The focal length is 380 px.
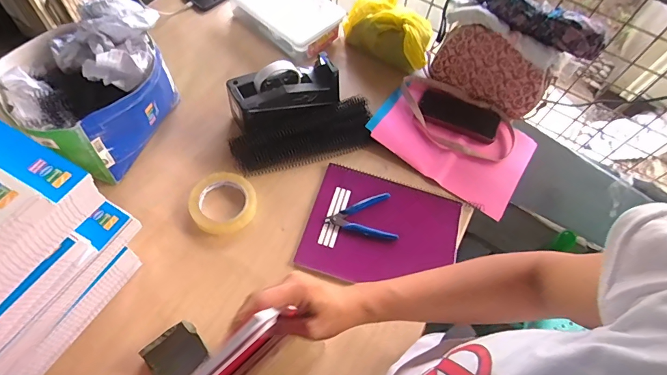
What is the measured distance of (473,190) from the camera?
2.353ft

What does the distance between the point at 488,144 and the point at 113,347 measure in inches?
28.76

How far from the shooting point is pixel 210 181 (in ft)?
2.16

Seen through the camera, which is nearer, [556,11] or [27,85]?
[27,85]

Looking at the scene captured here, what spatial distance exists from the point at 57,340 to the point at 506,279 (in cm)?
55.3

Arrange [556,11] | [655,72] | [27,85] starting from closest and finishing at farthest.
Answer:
[27,85] < [556,11] < [655,72]

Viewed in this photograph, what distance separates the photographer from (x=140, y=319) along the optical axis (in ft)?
1.82

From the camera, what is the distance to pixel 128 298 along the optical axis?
0.57 meters

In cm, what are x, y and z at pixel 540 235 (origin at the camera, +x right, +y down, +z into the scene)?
(63.2, 14.5, 117.0)

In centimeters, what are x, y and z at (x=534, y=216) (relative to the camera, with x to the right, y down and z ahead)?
(59.1, 8.6, 113.1)

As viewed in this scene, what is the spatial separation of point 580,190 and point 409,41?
559 mm

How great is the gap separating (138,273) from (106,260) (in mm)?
76

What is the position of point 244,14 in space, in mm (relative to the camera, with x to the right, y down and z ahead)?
(-204, -396, 878)

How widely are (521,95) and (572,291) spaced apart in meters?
0.52

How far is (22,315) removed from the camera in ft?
1.44

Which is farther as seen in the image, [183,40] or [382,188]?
[183,40]

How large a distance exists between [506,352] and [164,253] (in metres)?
0.52

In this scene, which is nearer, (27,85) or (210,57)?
(27,85)

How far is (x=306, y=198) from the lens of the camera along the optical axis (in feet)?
2.20

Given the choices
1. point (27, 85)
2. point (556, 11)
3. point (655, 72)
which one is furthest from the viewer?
point (655, 72)

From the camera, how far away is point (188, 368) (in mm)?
513

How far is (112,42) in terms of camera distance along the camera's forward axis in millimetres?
613

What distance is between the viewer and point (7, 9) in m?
2.03
